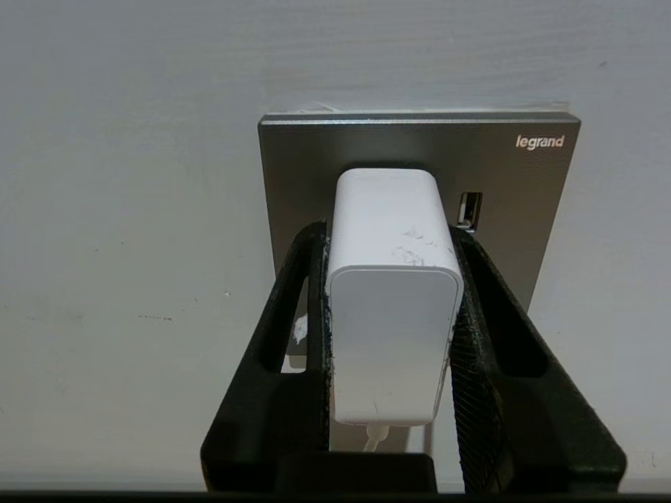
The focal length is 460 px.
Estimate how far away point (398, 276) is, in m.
0.095
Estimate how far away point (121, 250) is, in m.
0.165
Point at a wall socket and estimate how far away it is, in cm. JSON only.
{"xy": [512, 182], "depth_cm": 13.9}
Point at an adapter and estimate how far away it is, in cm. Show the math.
Pixel: (391, 294)
Edge pixels: (328, 304), (460, 304)
Span in the image = 460 - 328 = 132 px
Physical span: about 2.9 cm
Distance = focal length * physical span / span in the image = 460 * 2.9 / 132 = 10.1 cm
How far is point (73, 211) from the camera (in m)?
0.157
